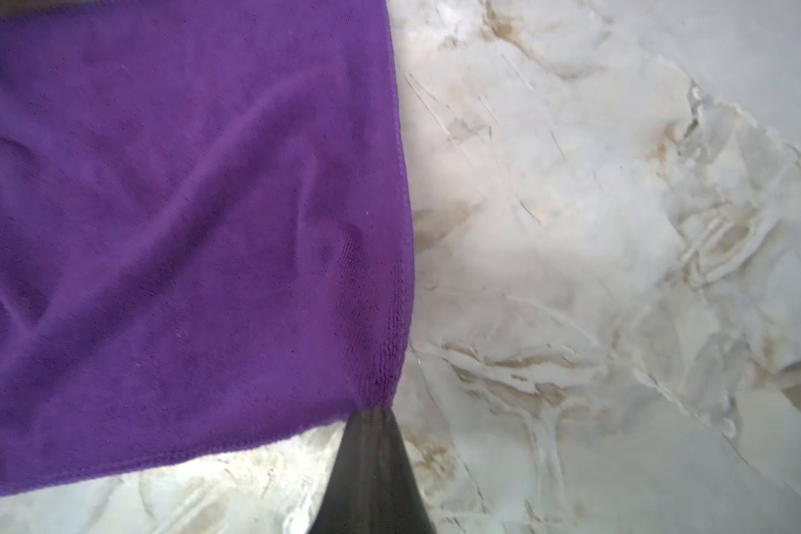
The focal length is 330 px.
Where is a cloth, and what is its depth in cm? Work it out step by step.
Position in the image: (167, 166)
Edge pixels: (104, 0), (189, 457)
Apparent span = sqrt((189 - 104)^2 + (457 - 0)^2) = 465 px
Physical span: about 26.7 cm
Depth = focal length * physical span / apparent span = 330 * 26.7 / 465 = 18.9 cm
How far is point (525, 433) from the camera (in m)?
0.17
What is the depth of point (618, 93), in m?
0.21
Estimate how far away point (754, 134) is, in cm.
20.9
